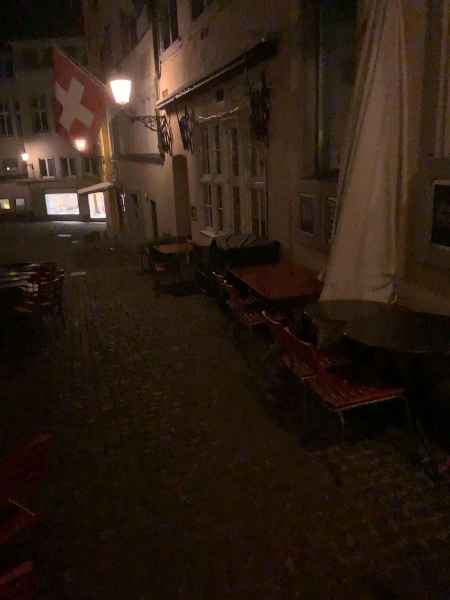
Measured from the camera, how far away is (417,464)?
8.95ft

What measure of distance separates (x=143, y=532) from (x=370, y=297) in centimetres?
234

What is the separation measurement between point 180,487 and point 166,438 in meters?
0.63

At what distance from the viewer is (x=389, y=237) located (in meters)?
3.68

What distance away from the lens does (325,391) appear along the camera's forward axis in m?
2.75

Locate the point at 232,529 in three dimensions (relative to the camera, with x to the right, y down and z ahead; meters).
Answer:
(0.04, 1.10, 2.32)

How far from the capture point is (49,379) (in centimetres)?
457

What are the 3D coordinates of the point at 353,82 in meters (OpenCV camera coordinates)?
(0.95, -1.54, 3.63)

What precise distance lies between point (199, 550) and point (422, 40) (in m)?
3.24

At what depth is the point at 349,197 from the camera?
3.69m

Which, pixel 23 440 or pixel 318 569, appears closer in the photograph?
pixel 318 569

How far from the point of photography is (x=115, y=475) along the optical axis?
9.57 feet

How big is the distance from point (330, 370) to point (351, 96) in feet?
6.62

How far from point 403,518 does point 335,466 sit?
1.67 feet

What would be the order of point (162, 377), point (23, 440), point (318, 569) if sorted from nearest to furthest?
point (318, 569)
point (23, 440)
point (162, 377)

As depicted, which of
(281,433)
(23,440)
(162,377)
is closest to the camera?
(281,433)

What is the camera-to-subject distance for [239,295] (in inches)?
182

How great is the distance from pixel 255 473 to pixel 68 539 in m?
1.02

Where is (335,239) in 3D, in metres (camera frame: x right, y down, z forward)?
(0.81, -0.40, 3.65)

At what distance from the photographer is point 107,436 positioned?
11.3 feet

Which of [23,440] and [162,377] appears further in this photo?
[162,377]

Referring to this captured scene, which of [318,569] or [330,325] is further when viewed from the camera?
[330,325]

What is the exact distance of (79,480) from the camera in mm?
2895
